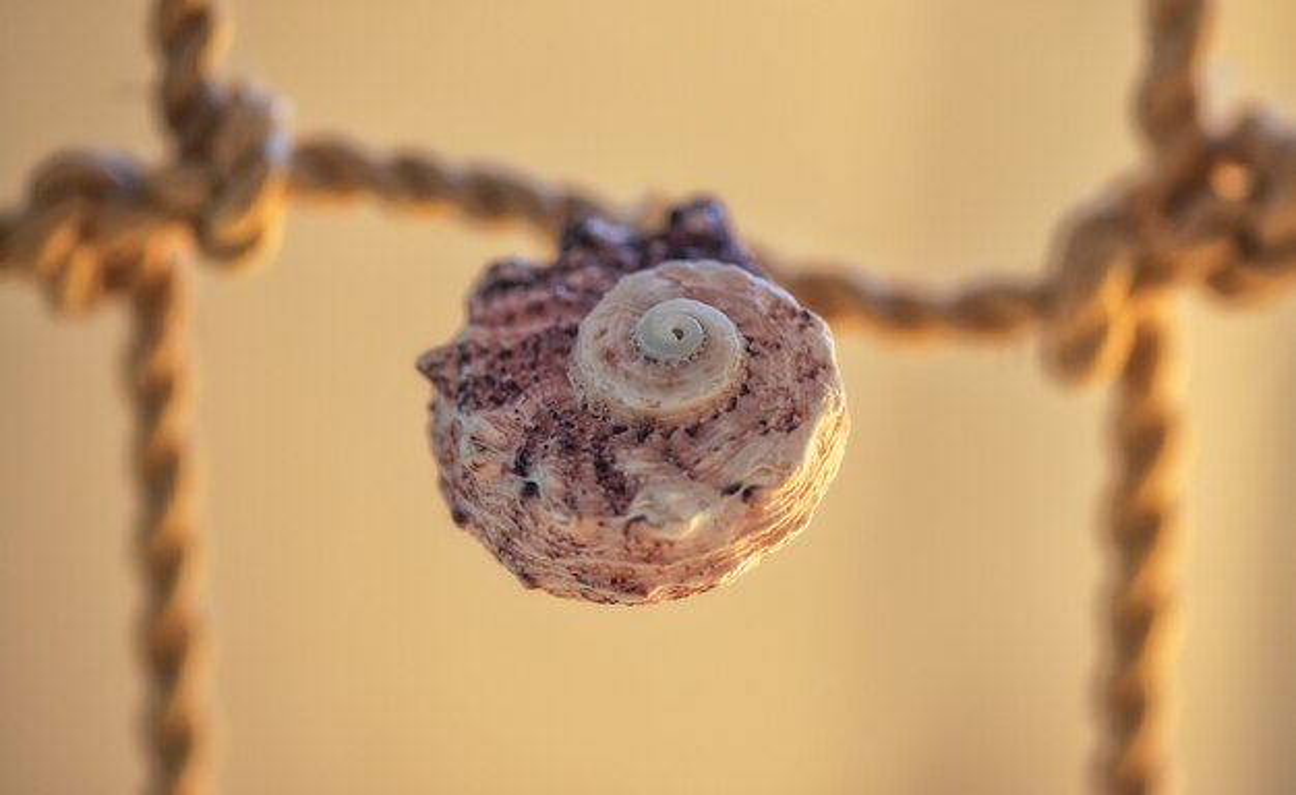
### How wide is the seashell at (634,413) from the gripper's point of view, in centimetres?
Something like 4 centimetres.

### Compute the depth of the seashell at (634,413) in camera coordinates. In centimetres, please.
22 centimetres, roughly.

